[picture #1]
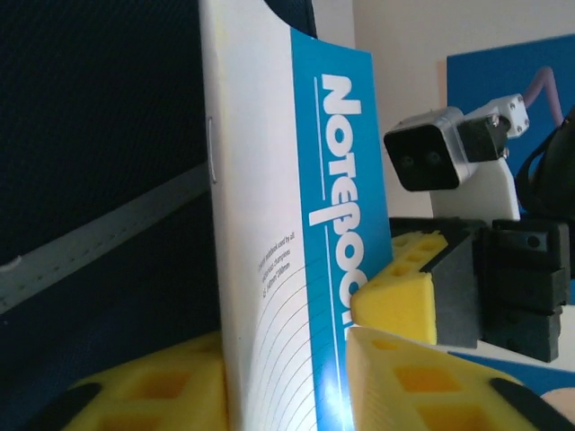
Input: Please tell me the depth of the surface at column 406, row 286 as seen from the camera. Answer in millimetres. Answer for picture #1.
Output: 152 mm
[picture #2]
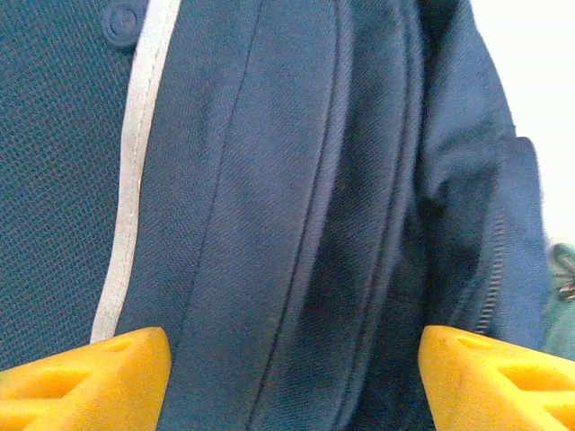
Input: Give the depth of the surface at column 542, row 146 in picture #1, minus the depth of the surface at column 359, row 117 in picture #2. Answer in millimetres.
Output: 135 mm
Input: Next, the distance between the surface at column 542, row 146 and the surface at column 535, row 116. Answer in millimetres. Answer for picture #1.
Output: 377 mm
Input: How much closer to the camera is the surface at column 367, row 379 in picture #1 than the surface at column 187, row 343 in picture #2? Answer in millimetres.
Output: 32 mm
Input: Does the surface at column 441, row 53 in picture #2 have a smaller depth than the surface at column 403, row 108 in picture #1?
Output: Yes
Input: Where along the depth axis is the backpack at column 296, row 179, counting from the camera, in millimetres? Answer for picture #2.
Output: 94 mm
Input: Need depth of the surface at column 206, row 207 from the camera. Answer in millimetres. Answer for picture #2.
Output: 99 mm
